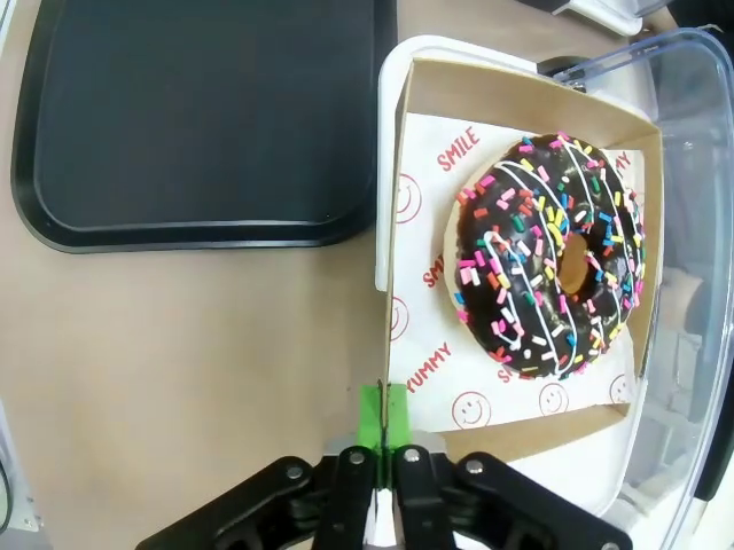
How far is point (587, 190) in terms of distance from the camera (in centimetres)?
12.9

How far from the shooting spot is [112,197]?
0.23m

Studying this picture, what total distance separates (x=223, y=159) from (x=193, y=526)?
0.23 meters

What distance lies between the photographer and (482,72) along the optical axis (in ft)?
0.41

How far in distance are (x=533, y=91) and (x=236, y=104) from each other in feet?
0.63

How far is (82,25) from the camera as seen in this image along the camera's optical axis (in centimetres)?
20.4

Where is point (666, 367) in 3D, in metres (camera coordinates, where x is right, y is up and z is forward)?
(0.300, -0.084, 0.332)

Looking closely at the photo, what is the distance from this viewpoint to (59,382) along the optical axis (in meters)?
0.23

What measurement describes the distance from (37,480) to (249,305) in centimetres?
23.8

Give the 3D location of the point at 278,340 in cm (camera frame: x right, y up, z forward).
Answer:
(-6.0, -3.8, 27.1)

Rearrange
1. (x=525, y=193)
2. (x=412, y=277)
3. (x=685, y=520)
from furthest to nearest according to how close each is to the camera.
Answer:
(x=685, y=520) > (x=412, y=277) > (x=525, y=193)

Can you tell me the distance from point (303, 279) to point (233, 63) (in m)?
0.15

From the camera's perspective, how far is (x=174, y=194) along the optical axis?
24.1cm

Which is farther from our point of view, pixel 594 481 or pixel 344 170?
pixel 594 481

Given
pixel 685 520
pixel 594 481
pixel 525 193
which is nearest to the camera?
pixel 525 193

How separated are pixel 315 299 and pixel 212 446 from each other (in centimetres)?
13.0

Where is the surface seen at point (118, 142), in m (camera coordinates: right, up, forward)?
(-0.163, 0.093, 0.226)

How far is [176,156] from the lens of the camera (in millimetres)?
239

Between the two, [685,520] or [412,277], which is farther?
[685,520]

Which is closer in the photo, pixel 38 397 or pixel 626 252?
pixel 626 252

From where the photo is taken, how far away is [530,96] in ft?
0.44

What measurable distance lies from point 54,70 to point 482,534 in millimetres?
351

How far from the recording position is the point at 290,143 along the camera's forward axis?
10.17 inches
